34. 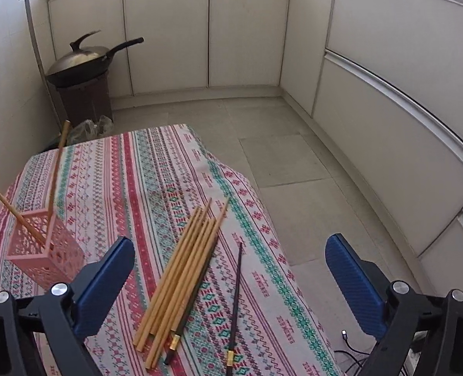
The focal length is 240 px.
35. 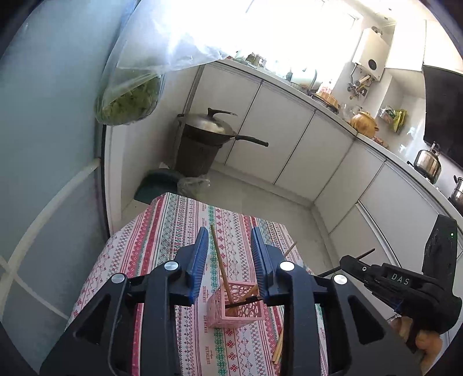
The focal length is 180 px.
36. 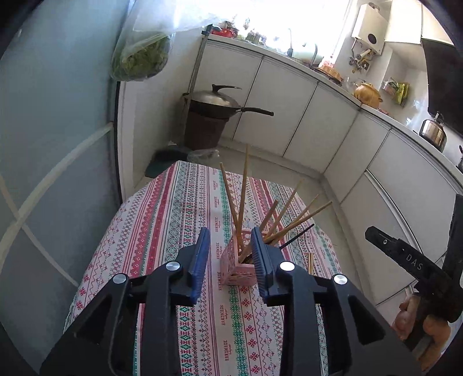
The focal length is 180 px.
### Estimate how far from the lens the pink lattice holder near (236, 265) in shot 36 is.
25.4 centimetres

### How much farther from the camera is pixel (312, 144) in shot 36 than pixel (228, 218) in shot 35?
66.9 centimetres

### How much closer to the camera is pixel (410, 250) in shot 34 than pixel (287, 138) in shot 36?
68.6 centimetres

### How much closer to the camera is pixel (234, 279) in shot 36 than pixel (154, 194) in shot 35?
56.6 centimetres

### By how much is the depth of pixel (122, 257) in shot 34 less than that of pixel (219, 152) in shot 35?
115.5 centimetres

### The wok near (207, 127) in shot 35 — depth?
85.5 centimetres

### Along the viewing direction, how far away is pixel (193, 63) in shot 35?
16.6 centimetres

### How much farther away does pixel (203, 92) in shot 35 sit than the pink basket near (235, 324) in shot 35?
75.6 centimetres

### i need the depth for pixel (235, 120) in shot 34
113.5 centimetres

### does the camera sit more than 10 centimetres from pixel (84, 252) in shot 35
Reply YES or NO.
YES

